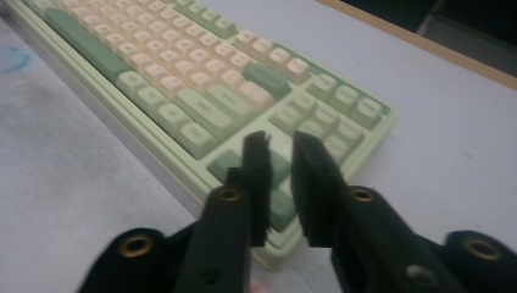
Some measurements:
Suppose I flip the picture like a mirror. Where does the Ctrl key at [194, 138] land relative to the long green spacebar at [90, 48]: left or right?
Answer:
Left.
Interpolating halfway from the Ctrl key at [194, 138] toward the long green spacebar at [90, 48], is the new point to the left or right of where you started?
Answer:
Left.
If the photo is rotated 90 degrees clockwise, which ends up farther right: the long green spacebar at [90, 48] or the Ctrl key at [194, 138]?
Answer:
The long green spacebar.
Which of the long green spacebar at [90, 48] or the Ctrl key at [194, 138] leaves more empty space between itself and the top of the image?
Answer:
The Ctrl key.
